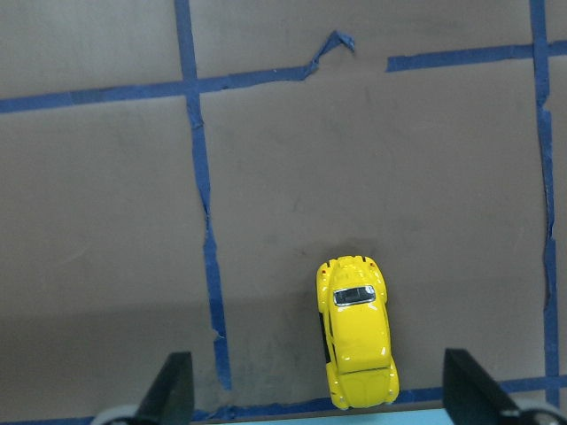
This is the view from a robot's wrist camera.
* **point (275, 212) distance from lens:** 29.0 centimeters
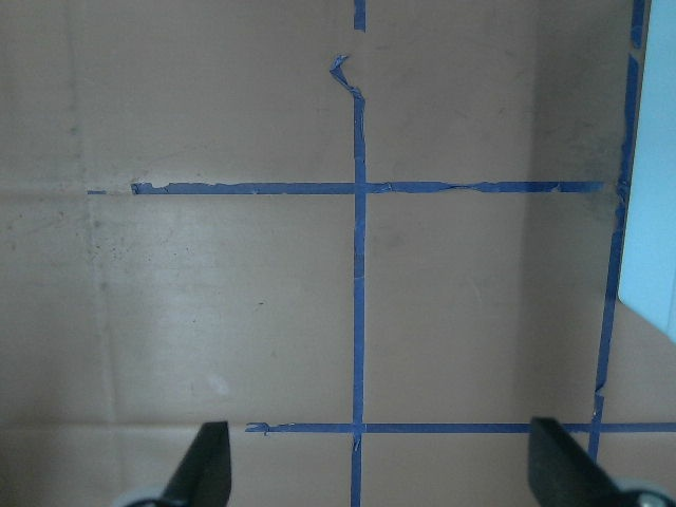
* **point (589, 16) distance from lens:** 41.3 centimeters
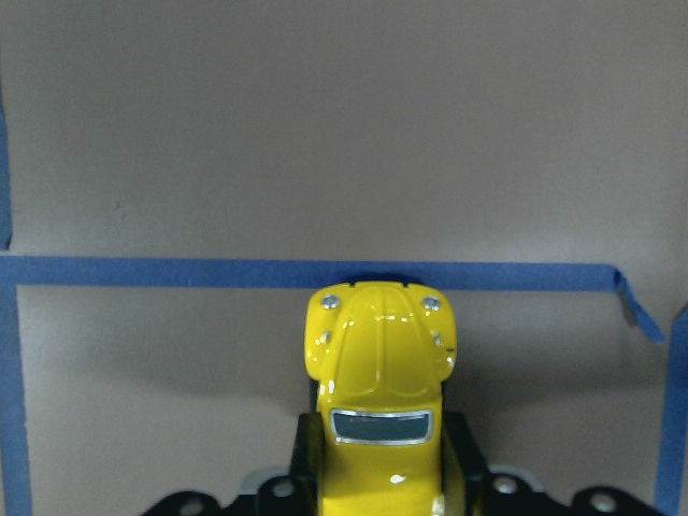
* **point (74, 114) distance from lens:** 16.9 centimeters
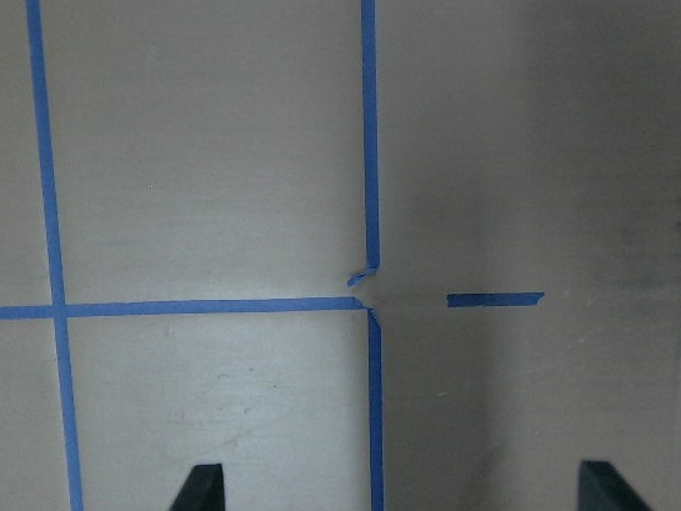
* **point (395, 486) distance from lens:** 46.3 centimeters
